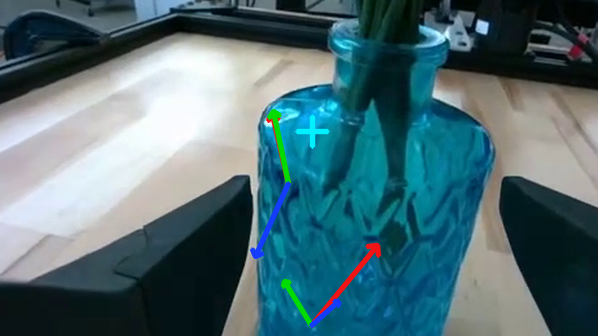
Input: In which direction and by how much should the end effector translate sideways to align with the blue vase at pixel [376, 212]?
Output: Left 2 millimetres
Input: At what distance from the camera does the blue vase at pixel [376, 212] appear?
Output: 97 millimetres
